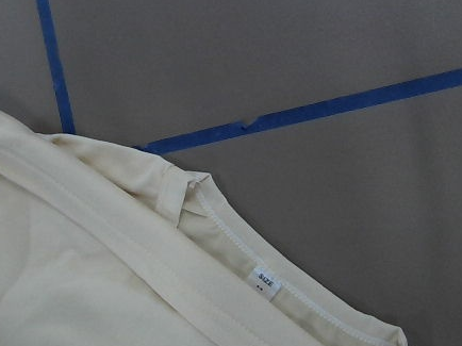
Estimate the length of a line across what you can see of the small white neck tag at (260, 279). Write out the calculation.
True size ≈ 1.9 cm
Edge pixels: (252, 273), (276, 292)
Apparent size = √((276 - 252)² + (292 - 273)²) = 31 px
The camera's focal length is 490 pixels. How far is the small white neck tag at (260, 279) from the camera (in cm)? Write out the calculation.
Depth = focal length · true size / apparent size = 490 · 1.9 / 31 = 30.0 cm
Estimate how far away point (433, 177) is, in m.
0.29
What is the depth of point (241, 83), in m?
0.32
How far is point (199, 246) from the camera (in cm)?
32.4
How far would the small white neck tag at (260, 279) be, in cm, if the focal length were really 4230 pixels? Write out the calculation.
Depth = focal length · true size / apparent size = 4230 · 1.9 / 31 = 259.3 cm
